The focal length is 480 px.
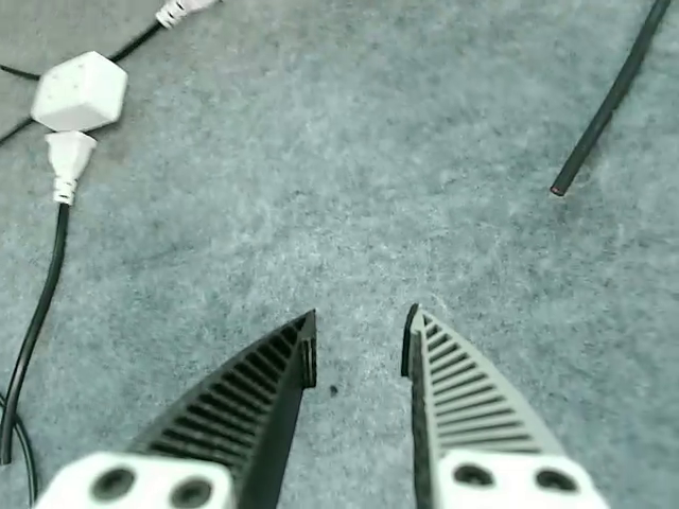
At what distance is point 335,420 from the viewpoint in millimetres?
183

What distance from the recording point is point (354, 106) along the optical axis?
22.0 cm

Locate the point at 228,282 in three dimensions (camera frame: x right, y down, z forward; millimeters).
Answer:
(-45, 15, 211)

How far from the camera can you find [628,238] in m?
0.174

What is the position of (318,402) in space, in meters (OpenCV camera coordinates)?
(-0.005, 0.059, 0.186)

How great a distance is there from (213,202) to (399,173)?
0.087 metres

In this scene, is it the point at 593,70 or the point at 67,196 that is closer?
the point at 593,70

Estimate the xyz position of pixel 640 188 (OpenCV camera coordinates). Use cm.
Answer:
(11.3, -2.2, 17.8)

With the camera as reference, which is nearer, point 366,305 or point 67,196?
point 366,305

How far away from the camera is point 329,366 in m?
0.189

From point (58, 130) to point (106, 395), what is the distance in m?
0.141

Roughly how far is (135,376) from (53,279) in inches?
2.72

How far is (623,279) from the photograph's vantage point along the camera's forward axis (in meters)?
0.171

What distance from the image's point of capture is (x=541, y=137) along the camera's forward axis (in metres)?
0.193

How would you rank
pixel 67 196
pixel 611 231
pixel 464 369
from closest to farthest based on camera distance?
1. pixel 464 369
2. pixel 611 231
3. pixel 67 196

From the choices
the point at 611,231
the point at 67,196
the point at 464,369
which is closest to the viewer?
the point at 464,369

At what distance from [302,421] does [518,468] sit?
0.120m

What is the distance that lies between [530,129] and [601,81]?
3.3 centimetres

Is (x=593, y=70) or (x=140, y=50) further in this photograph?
(x=140, y=50)

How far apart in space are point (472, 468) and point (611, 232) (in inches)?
5.21

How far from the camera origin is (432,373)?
0.344 feet

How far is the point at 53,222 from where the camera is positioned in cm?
24.8

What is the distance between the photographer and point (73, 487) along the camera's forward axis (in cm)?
7.1
